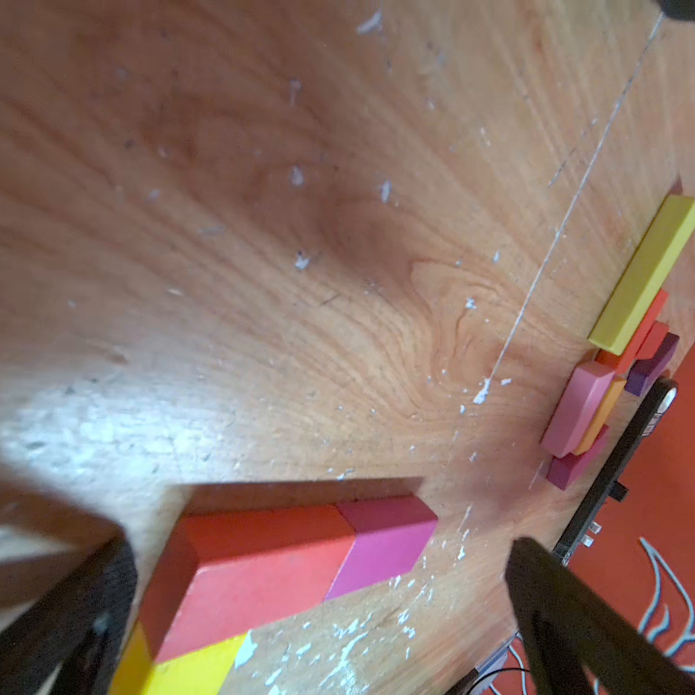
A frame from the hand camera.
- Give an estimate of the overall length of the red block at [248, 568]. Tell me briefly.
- 64 millimeters end to end.
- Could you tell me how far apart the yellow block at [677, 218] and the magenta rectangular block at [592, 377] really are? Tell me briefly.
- Around 95 millimeters, point to point.
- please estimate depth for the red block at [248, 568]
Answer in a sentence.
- That's 103 millimeters.
